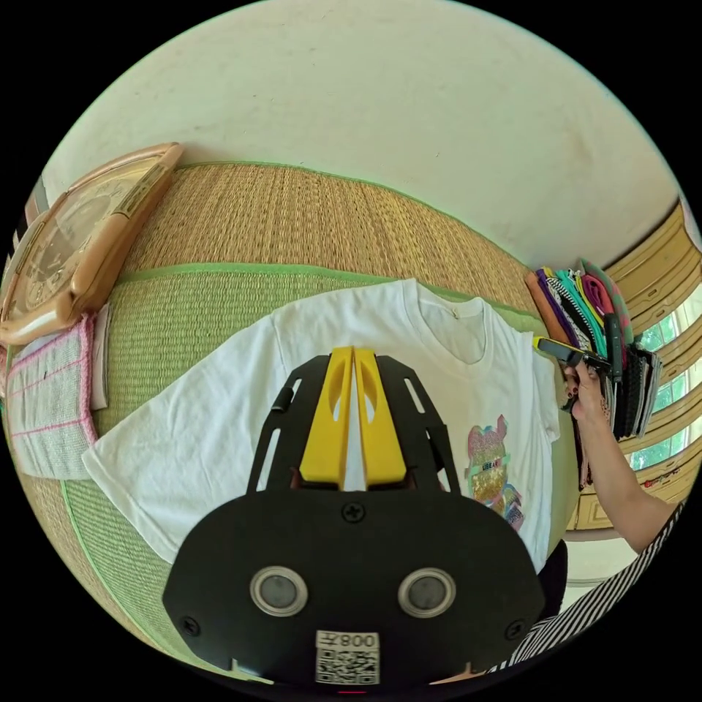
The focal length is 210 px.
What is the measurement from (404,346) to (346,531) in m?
0.266

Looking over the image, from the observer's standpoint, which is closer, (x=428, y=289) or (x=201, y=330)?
(x=201, y=330)

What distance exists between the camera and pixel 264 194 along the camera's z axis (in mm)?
293

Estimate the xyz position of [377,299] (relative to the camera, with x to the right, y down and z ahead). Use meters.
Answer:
(0.036, -0.083, 0.294)

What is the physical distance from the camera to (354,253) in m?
0.321

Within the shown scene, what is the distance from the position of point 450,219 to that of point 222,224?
635 millimetres

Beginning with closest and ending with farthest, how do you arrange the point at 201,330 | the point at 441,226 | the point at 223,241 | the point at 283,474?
the point at 283,474
the point at 201,330
the point at 223,241
the point at 441,226

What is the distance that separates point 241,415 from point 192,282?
182 millimetres

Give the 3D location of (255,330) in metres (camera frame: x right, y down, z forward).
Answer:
(-0.111, -0.029, 0.219)

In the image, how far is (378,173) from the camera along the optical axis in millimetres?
408

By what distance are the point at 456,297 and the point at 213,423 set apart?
45.9 centimetres

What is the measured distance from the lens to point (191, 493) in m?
0.142

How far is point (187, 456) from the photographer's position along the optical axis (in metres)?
0.154

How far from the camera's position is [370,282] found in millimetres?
307

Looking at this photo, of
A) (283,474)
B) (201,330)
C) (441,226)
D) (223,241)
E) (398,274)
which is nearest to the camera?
(283,474)

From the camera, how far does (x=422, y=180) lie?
426mm

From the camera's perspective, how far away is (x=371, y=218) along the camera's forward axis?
373 mm

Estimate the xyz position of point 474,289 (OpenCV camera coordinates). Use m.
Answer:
(0.299, -0.163, 0.439)

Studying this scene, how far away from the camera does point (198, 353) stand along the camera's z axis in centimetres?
19.2

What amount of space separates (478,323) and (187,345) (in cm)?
48.9

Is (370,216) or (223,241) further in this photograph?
(370,216)

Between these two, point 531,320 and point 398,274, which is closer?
point 398,274

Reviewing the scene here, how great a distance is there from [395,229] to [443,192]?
285 millimetres
